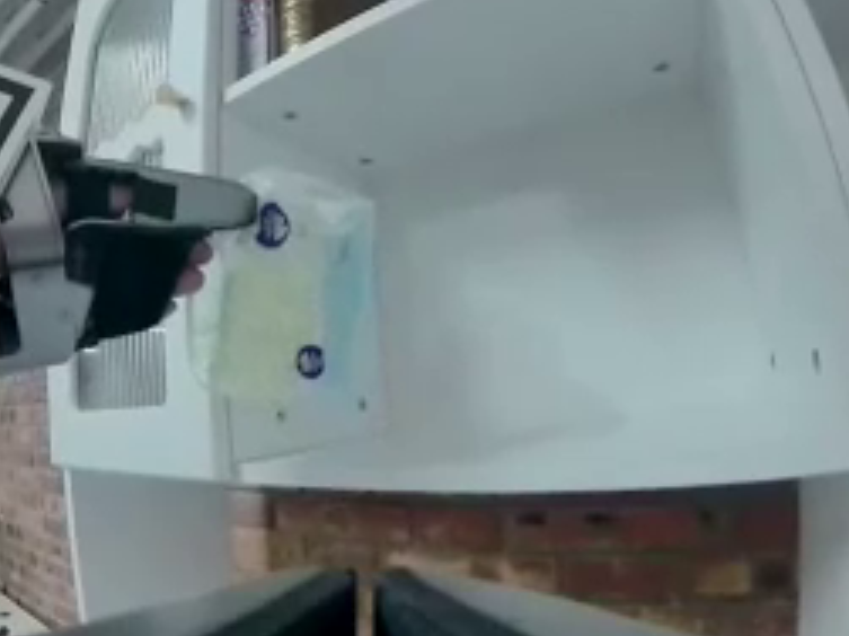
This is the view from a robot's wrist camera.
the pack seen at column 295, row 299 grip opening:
110 mm.
